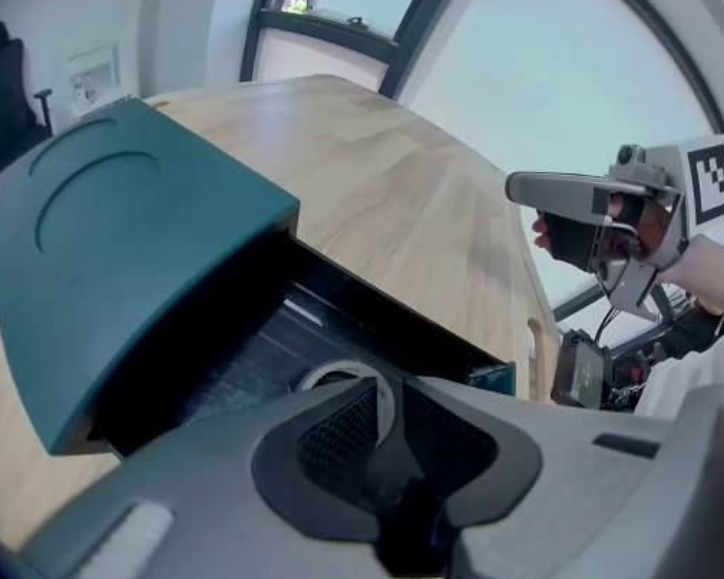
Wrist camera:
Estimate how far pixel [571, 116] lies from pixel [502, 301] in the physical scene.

~110.7 centimetres

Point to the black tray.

[263, 327]

